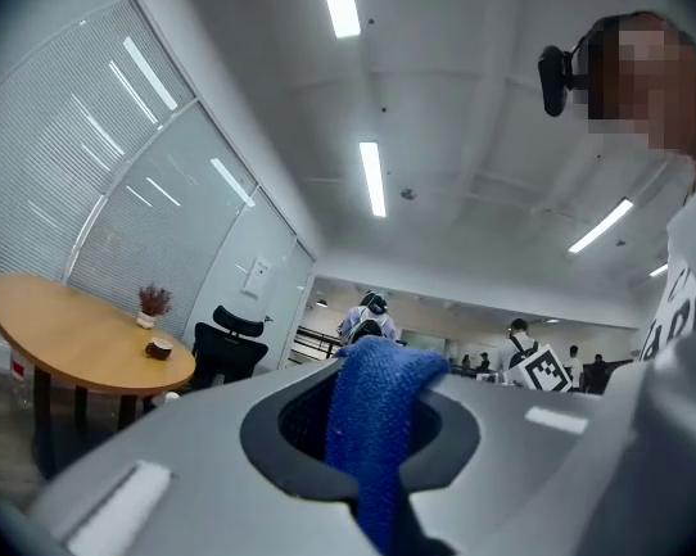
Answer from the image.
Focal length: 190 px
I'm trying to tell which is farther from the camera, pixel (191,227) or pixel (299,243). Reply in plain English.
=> Pixel (299,243) sits farther back.
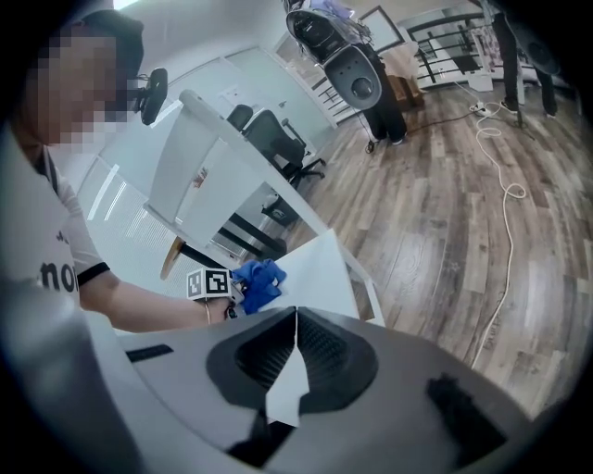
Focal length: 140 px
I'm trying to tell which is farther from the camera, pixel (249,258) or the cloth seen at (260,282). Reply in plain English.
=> Pixel (249,258) sits farther back.
